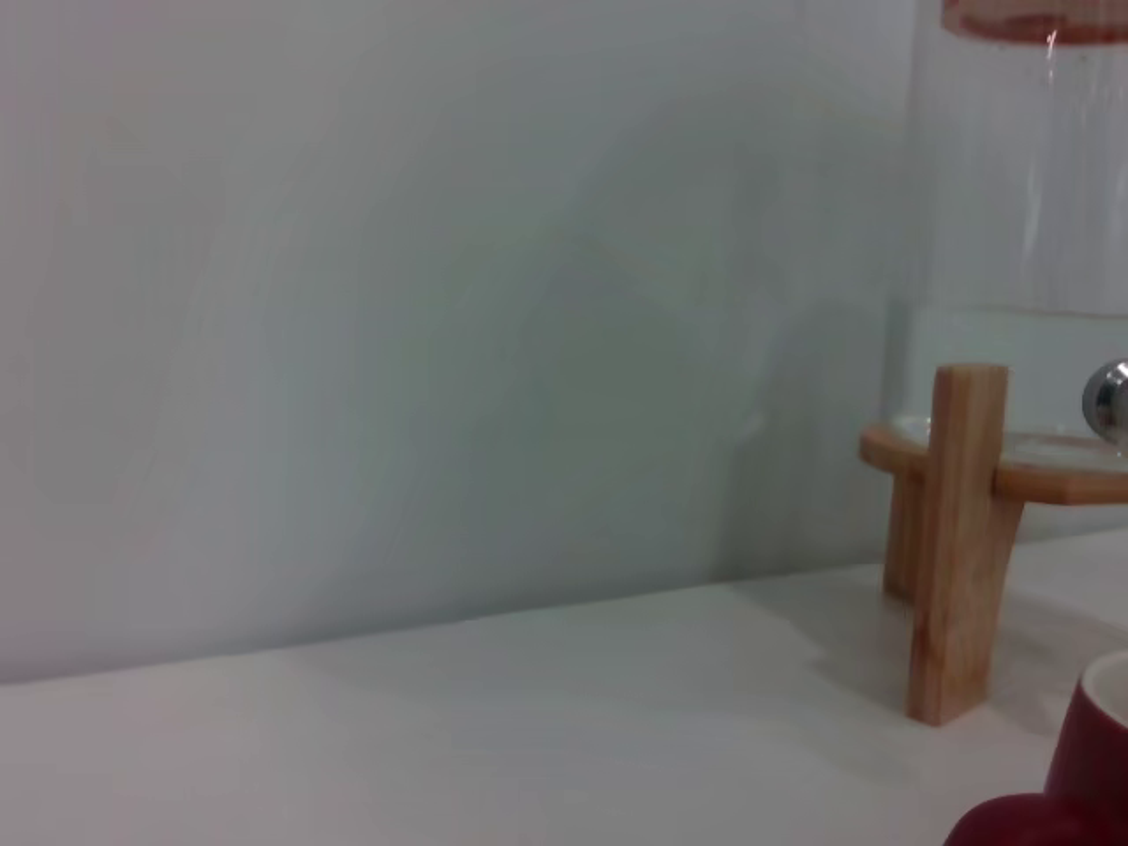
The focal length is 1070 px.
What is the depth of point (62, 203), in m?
0.418
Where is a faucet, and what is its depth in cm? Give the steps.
Pixel: (1111, 402)
Edges: (1105, 365), (1105, 439)
Size in pixels = 439 - 365 = 74 px
Real size ≈ 2.8 cm
Depth = focal length · real size / size in pixels = 1070 · 2.8 / 74 = 40.5 cm
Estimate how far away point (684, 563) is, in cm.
59.0
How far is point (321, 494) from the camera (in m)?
0.487
